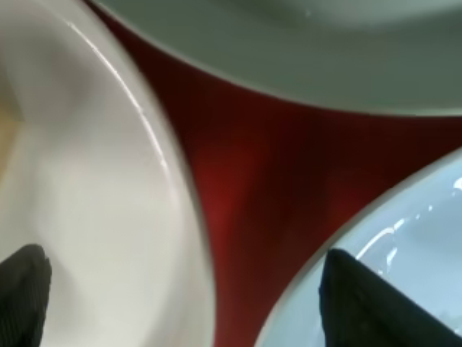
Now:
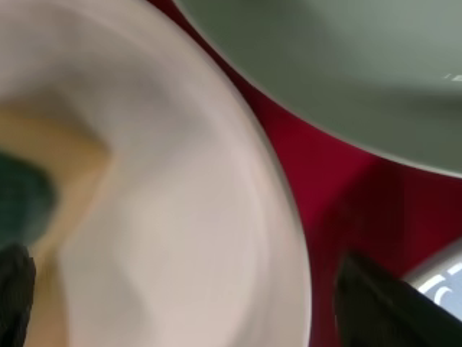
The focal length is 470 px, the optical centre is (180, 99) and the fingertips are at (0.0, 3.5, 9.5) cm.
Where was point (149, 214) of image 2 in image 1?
[63, 176]
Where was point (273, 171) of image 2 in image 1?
[168, 127]
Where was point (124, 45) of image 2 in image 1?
[18, 0]
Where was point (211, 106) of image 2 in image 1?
[104, 57]
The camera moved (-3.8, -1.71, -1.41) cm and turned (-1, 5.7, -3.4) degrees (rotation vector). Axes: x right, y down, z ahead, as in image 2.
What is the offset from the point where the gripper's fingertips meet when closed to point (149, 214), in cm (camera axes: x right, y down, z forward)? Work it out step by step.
Match in image 1: (63, 176)
Lens distortion: small
With the camera's turn undone = (63, 176) rotated by (1, -5.7, 3.4) degrees = (8, 161)
Parallax in x = 8 - 149 = -141 px
Pixels from centre = 8 - 180 = -172 px
Depth = (focal length × move right - pixels from centre × move ahead) / parallax = (470 × (-3.8) - (-172) × (-1.41)) / (-141) = (-1786 - 242.52) / (-141) = -2028.52 / (-141) = 14.4 cm
Right of the camera = (x - centre x) × depth / focal length = (149 - 180) × 14.4 / 470 = -0.9 cm
Down from the camera = (y - centre y) × depth / focal length = (214 - 99) × 14.4 / 470 = 3.5 cm
Offset = (right, down, depth) - fingertips = (-0.9, 3.5, 14.4) - (0.0, 3.5, 9.5) = (-0.9, 0.0, 4.9) cm
If I closed now, would that point be between the fingertips? no
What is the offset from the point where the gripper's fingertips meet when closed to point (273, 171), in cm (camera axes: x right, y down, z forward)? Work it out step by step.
Match in image 1: (168, 127)
Lens distortion: small
With the camera's turn undone = (168, 127) rotated by (1, -5.7, 3.4) degrees = (120, 117)
Parallax in x = 120 - 273 = -153 px
Pixels from centre = 120 - 180 = -60 px
Depth = (focal length × move right - pixels from centre × move ahead) / parallax = (470 × (-3.8) - (-60) × (-1.41)) / (-153) = (-1786 - 84.6) / (-153) = -1870.6 / (-153) = 12.2 cm
Right of the camera = (x - centre x) × depth / focal length = (273 - 180) × 12.2 / 470 = 2.4 cm
Down from the camera = (y - centre y) × depth / focal length = (171 - 99) × 12.2 / 470 = 1.9 cm
Offset = (right, down, depth) - fingertips = (2.4, 1.9, 12.2) - (0.0, 3.5, 9.5) = (2.4, -1.6, 2.7) cm
If I closed now, would that point be between the fingertips? no
